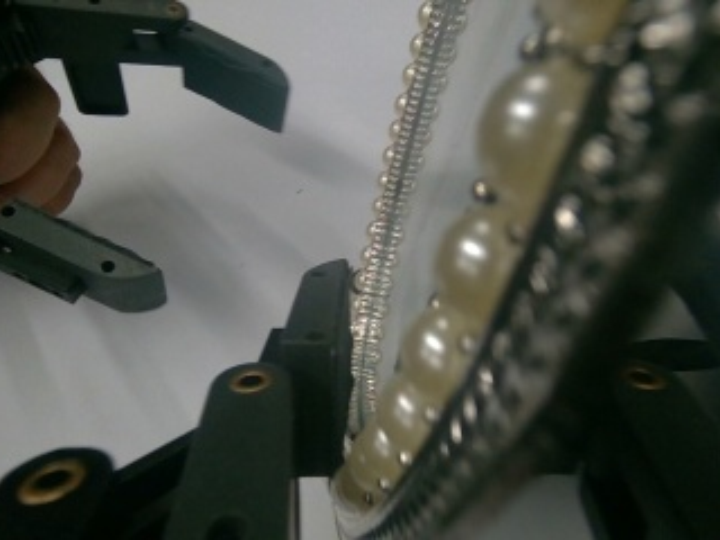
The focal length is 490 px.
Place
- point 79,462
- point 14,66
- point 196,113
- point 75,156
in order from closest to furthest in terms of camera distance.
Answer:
point 79,462 < point 14,66 < point 75,156 < point 196,113

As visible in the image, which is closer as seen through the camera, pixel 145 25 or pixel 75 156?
pixel 145 25

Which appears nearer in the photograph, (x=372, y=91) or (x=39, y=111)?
(x=39, y=111)

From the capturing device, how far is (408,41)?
280 millimetres

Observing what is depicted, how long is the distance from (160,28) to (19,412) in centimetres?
15.1

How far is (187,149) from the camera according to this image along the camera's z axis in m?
0.269

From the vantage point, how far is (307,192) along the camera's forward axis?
222 millimetres

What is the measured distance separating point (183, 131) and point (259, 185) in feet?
0.263

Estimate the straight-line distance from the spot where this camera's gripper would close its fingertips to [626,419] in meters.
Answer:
0.058

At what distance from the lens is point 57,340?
0.205 metres

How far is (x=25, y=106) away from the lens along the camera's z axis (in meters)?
0.177

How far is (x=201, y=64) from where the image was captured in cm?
17.7

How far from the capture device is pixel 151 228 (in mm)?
235

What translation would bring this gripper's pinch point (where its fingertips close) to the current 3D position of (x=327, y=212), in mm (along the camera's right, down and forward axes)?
(-26, -31, 99)

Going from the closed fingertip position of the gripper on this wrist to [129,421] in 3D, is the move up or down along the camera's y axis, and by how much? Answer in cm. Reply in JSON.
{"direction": "down", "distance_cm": 4.7}

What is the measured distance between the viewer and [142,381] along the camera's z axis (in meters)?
0.182

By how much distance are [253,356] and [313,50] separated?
20.9cm

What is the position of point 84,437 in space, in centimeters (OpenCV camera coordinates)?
(-9.7, 5.9, 17.4)

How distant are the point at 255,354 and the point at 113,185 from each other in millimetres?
151

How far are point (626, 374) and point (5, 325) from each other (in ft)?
0.809

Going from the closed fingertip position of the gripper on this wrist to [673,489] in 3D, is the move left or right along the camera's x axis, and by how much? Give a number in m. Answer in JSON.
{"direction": "right", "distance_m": 0.020}

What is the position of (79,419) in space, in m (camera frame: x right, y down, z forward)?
(-0.101, 0.054, 0.179)

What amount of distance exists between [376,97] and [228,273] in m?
0.122

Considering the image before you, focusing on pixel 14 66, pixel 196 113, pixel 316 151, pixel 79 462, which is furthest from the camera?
pixel 196 113

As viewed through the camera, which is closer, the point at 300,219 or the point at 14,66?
the point at 14,66

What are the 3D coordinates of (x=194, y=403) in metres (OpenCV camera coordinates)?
(-0.057, 0.046, 0.170)

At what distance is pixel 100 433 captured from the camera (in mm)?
173
